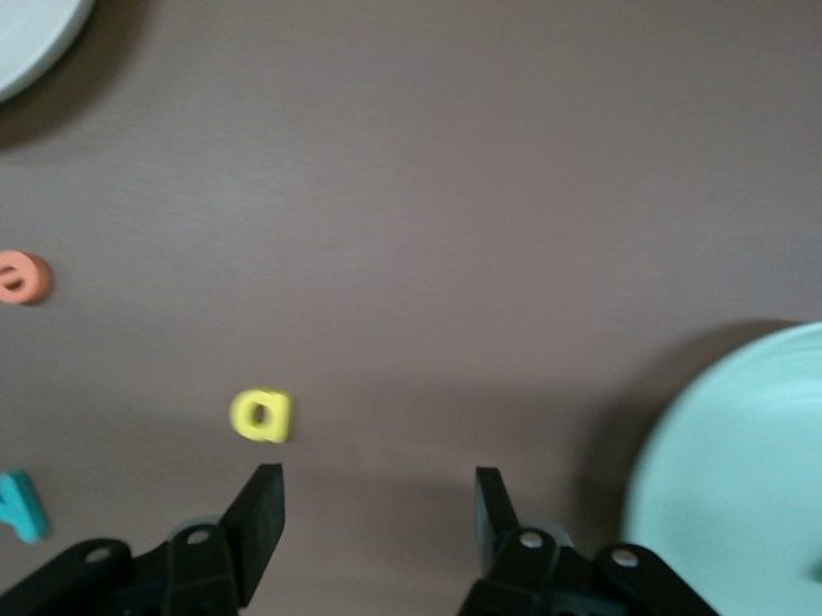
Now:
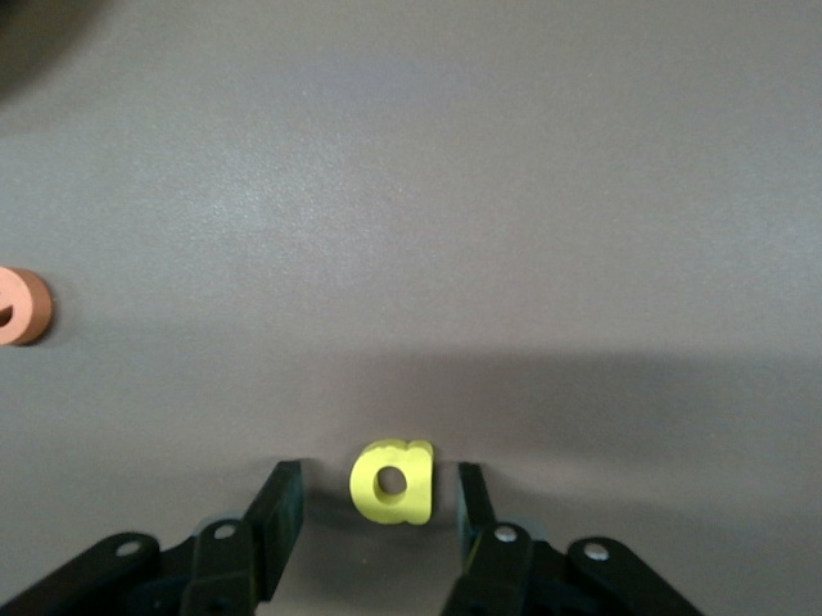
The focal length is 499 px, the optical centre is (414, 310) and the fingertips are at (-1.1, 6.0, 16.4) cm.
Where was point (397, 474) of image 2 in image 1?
[265, 410]
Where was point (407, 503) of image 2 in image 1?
[271, 429]
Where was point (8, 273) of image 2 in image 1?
[22, 256]
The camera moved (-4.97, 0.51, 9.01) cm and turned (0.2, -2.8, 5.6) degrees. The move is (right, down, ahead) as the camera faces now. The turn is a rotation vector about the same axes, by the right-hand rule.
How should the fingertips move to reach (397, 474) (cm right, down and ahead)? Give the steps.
In image 1: (265, 410)
Lens distortion: small
With the camera's turn undone = (265, 410) rotated by (-0.2, 2.8, -5.6) degrees = (301, 423)
Disparity in x = 301 − 397 = -96 px
Pixels from centre = 301 − 414 = -113 px
Depth = (focal length × move right − pixels from centre × move ahead) / disparity = (499 × (-4.97) − (-113) × 9.01) / (-96) = (-2480.03 − (-1018.13)) / (-96) = -1461.9 / (-96) = 15.2 cm
Right of the camera = (x − centre x) × depth / focal length = (397 − 414) × 15.2 / 499 = -0.5 cm
Down from the camera = (y − centre y) × depth / focal length = (474 − 310) × 15.2 / 499 = 5.0 cm
From the fingertips = (right, down, depth) − fingertips = (-0.5, 5.0, 15.2) − (-1.1, 6.0, 16.4) = (0.6, -1.0, -1.2) cm
If I closed now, would that point be between the fingertips? maybe
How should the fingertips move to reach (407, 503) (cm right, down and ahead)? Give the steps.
In image 1: (271, 429)
Lens distortion: small
With the camera's turn undone = (271, 429) rotated by (-0.2, 2.8, -5.6) degrees = (309, 441)
Disparity in x = 309 − 407 = -98 px
Pixels from centre = 309 − 414 = -105 px
Depth = (focal length × move right − pixels from centre × move ahead) / disparity = (499 × (-4.97) − (-105) × 9.01) / (-98) = (-2480.03 − (-946.05)) / (-98) = -1533.98 / (-98) = 15.7 cm
Right of the camera = (x − centre x) × depth / focal length = (407 − 414) × 15.7 / 499 = -0.2 cm
Down from the camera = (y − centre y) × depth / focal length = (503 − 310) × 15.7 / 499 = 6.1 cm
From the fingertips = (right, down, depth) − fingertips = (-0.2, 6.1, 15.7) − (-1.1, 6.0, 16.4) = (0.9, 0.1, -0.7) cm
If I closed now, would that point be between the fingertips? yes
